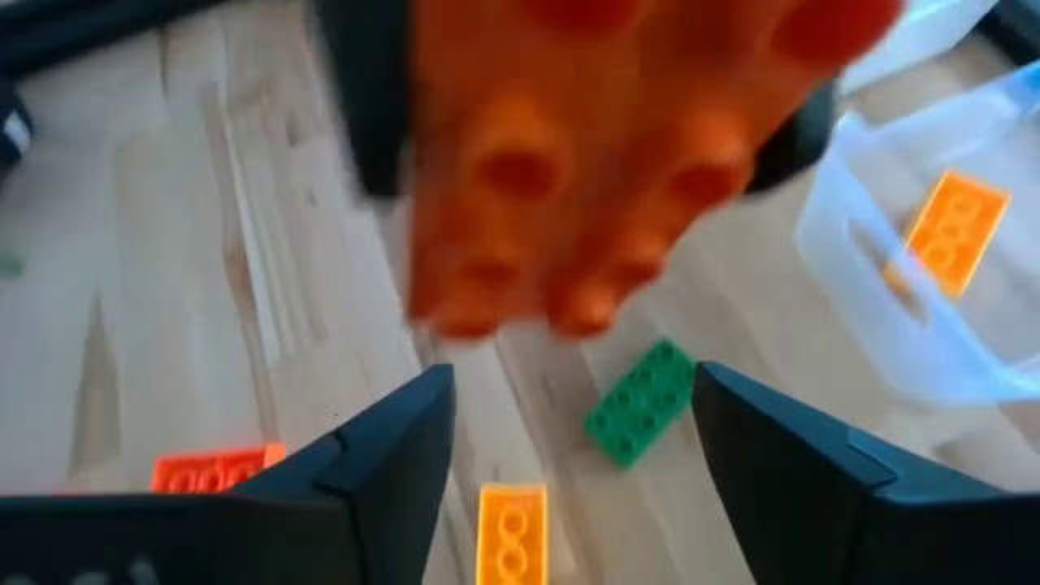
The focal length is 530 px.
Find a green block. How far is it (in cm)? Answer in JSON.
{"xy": [639, 400], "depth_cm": 26.1}
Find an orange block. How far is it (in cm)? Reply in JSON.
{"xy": [512, 533], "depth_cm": 24.4}
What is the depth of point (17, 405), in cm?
32.3
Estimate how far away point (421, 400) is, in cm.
8.5
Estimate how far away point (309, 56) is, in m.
0.406
